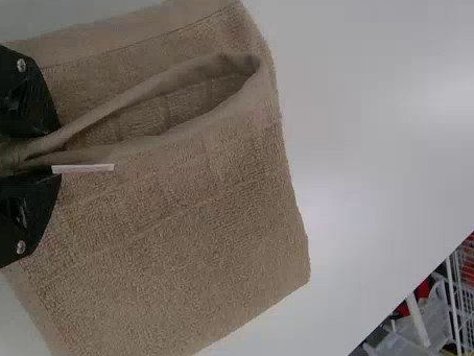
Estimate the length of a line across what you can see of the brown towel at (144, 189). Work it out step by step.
True span ≈ 20.6 cm
Edges: (96, 23), (193, 353)
Span in the image = √((193 − 96)² + (353 − 23)²) = 344 px
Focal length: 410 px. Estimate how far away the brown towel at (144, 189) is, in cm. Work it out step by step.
Depth = focal length × true span / span in the image = 410 × 20.6 / 344 = 24.6 cm
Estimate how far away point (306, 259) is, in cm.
28.2
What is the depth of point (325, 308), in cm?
38.3
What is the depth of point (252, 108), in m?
0.238
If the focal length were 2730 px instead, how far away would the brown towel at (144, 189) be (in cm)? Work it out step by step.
Depth = focal length × true span / span in the image = 2730 × 20.6 / 344 = 163.5 cm
